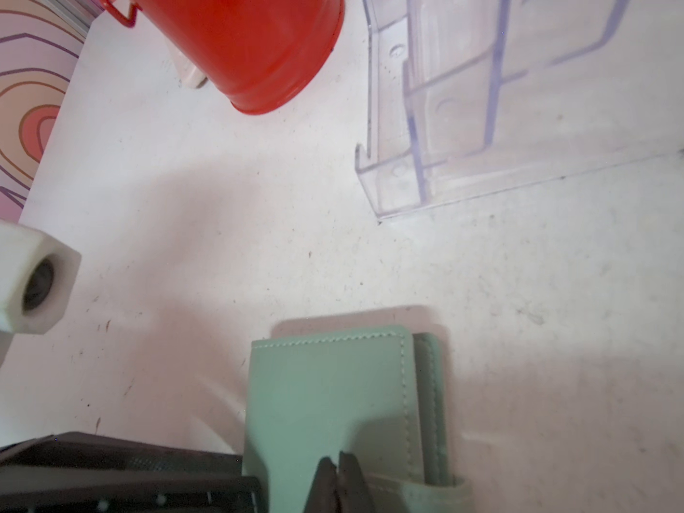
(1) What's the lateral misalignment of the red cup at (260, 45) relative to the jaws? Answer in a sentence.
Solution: To line the gripper up with the red cup at (260, 45), it needs to move 3.5 cm to the left.
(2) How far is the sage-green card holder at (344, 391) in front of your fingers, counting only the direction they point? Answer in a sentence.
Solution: Projected onto the approach axis, the distance from the fingertips to the sage-green card holder at (344, 391) comes to 2.1 cm.
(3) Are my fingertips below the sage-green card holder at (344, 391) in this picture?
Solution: Yes.
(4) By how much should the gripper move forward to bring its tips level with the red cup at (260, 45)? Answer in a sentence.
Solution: Measured along the approach axis, the fingertips are short of the red cup at (260, 45) by 13.8 cm.
